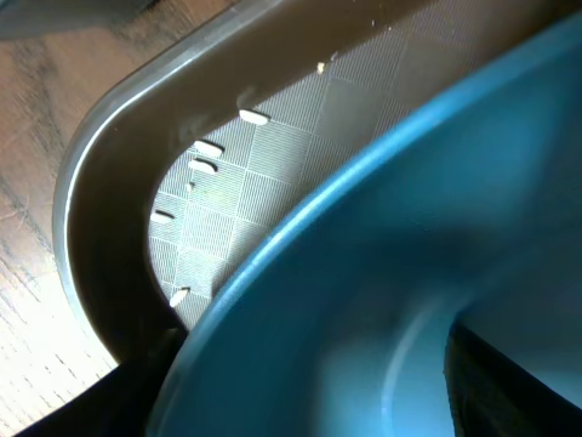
Compute the depth of the spot at column 355, row 20 in camera coordinates. Answer in inches. Answer in a sentence.
=> I'd say 3.0 inches.
How far does the camera sit from the spot at column 75, row 214? Answer in inches. Answer in a sentence.
=> The spot at column 75, row 214 sits about 3.6 inches away.
Tell me the distance from the camera to the spot at column 146, row 113. Answer in inches. Answer in a sentence.
=> I'd say 3.4 inches.
